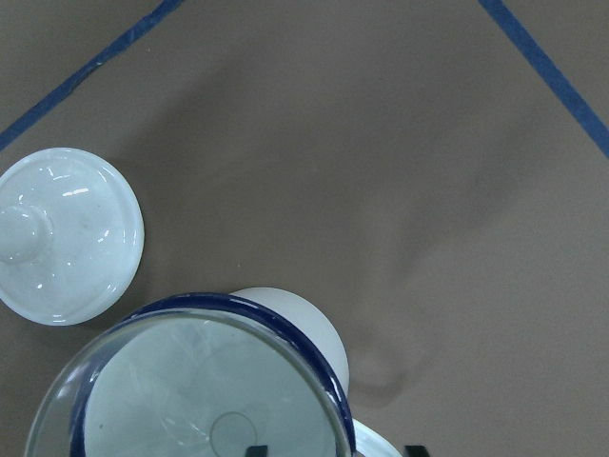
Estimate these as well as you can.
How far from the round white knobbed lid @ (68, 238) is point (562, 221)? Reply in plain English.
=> They're about 10.5 inches apart.
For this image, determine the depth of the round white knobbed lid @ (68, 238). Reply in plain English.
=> Its depth is about 10.0 inches.
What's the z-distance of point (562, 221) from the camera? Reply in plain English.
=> 9.6 inches from the camera.
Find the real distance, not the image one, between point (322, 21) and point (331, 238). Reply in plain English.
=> Roughly 4.9 inches in a straight line.
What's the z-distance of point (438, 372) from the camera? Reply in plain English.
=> Approximately 9.8 inches.
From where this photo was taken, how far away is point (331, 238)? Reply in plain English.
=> I'd say 10.2 inches.
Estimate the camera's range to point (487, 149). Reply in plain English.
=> It's roughly 9.8 inches from the lens.
